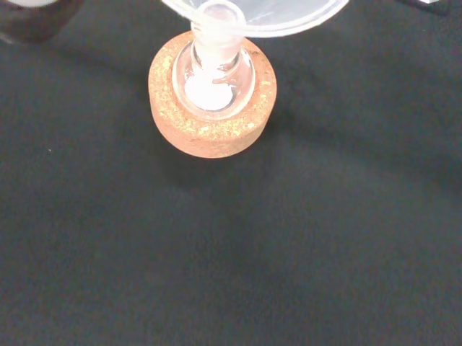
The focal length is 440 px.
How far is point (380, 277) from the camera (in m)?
0.27
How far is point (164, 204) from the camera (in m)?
0.27
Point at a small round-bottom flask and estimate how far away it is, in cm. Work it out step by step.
Pixel: (212, 81)
Edge pixels: (150, 68), (268, 116)
Apparent size = √((268 − 150)² + (116 − 68)²) = 127 px
Physical size ≈ 7.6 cm
Depth = focal length × physical size ÷ apparent size = 440 × 7.6 ÷ 127 = 26.3 cm
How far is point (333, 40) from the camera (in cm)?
32.0
